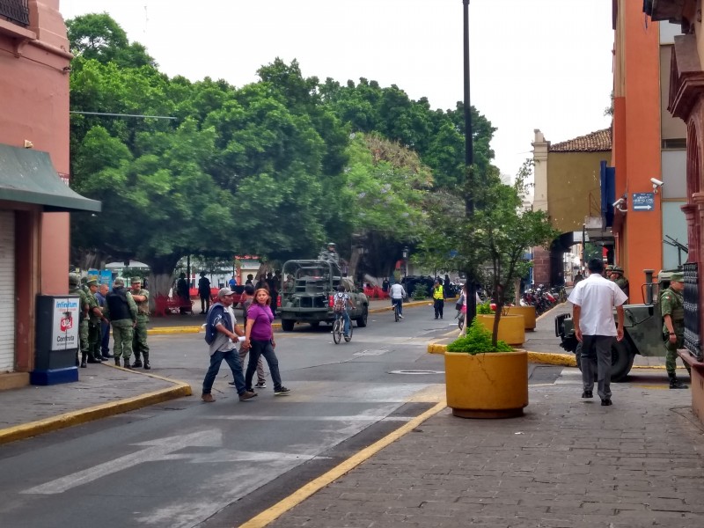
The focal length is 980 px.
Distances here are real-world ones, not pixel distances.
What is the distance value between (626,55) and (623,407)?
16.8m

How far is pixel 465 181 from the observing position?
12406 millimetres

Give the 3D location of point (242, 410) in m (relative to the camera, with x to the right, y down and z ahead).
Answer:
(-1.46, 1.95, 13.04)

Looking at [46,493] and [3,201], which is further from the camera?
[3,201]

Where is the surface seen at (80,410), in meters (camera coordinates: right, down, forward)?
(-3.44, 1.86, 12.39)

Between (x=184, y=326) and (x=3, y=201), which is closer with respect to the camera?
(x=3, y=201)

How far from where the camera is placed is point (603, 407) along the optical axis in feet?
38.4

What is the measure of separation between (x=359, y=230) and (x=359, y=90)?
49.2 feet

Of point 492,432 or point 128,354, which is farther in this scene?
point 128,354

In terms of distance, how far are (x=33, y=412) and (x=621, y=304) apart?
24.3 feet

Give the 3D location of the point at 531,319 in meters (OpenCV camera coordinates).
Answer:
(5.07, 1.57, 27.53)

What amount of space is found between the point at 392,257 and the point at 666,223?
3785 centimetres

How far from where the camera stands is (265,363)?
21094 mm

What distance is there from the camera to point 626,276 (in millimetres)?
28078

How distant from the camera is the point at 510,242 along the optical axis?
11727 mm

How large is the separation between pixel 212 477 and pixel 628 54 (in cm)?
2089

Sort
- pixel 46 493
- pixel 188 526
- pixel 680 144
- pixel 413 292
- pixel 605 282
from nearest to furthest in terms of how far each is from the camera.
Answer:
pixel 188 526 < pixel 46 493 < pixel 605 282 < pixel 680 144 < pixel 413 292

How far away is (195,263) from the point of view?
249ft

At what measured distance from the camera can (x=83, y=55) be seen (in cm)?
4822

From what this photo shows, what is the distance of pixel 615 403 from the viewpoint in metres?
12.1

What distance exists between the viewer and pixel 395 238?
54531 millimetres

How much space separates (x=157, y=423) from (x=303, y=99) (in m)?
31.3

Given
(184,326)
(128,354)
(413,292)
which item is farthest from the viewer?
(413,292)
